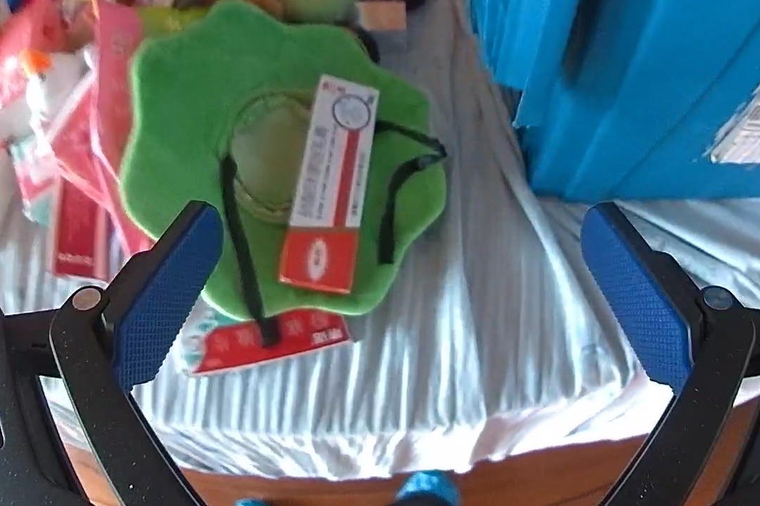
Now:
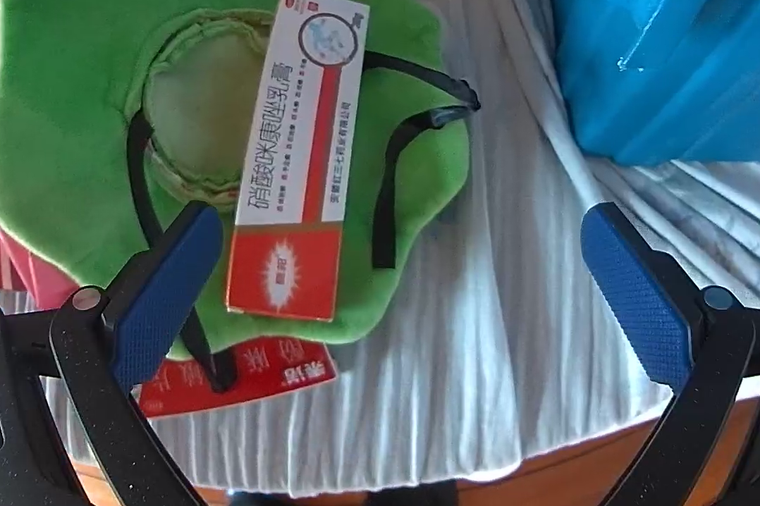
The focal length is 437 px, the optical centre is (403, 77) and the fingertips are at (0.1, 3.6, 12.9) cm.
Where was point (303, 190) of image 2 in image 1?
[334, 206]
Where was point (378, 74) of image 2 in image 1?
[385, 135]
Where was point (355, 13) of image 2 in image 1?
[369, 94]
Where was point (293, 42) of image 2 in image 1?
[328, 113]
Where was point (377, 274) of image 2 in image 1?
[381, 268]
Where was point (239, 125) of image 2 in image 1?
[292, 165]
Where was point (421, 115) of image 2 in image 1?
[411, 162]
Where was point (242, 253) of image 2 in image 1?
[293, 243]
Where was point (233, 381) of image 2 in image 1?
[276, 341]
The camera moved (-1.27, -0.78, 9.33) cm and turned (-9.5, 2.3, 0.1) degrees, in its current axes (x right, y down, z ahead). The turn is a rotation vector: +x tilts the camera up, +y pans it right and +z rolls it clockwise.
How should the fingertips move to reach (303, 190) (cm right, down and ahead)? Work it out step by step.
Match in image 1: (334, 206)
Lens distortion: small
With the camera's turn undone = (334, 206) rotated by (9.5, -2.3, -0.1) degrees = (319, 131)
Parallax in y = 131 - 190 = -59 px
Pixels from centre = 131 - 77 = 54 px
Depth = (focal length * move down - pixels from centre * move ahead) / parallax = (437 * (-0.78) - 54 * 9.33) / (-59) = (-340.86 - 503.82) / (-59) = -844.68 / (-59) = 14.3 cm
Right of the camera ~ -3.4 cm
Down from the camera ~ 3.8 cm
Offset = (right, down, depth) - fingertips = (-3.4, 3.8, 14.3) - (0.1, 3.6, 12.9) = (-3.5, 0.2, 1.4) cm
Between the fingers? maybe
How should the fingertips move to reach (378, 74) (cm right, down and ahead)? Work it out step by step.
Match in image 1: (385, 135)
Lens distortion: too large to triangulate
Depth ~ 19.5 cm
Right of the camera = (x - centre x) * depth / focal length = (378 - 403) * 19.5 / 437 = -1.1 cm
Down from the camera = (y - centre y) * depth / focal length = (74 - 77) * 19.5 / 437 = -0.1 cm
Offset = (right, down, depth) - fingertips = (-1.1, -0.1, 19.5) - (0.1, 3.6, 12.9) = (-1.2, -3.7, 6.6) cm
Between the fingers? no
